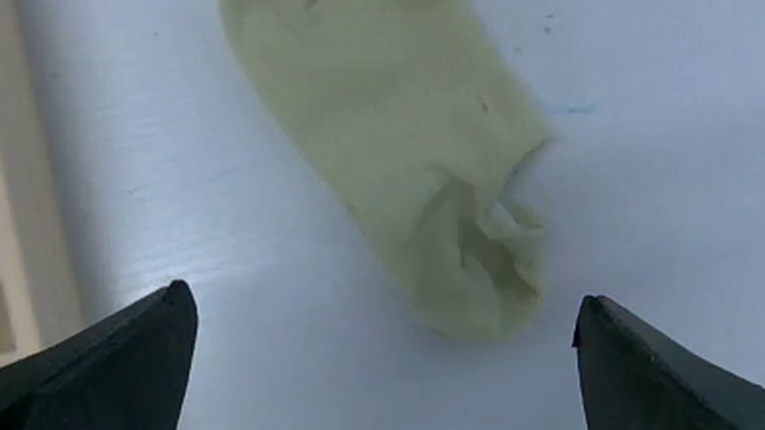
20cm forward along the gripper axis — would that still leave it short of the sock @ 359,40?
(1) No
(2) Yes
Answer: (1) No
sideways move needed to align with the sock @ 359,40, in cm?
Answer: left: 1.5cm
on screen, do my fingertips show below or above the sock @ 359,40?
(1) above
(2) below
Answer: (2) below
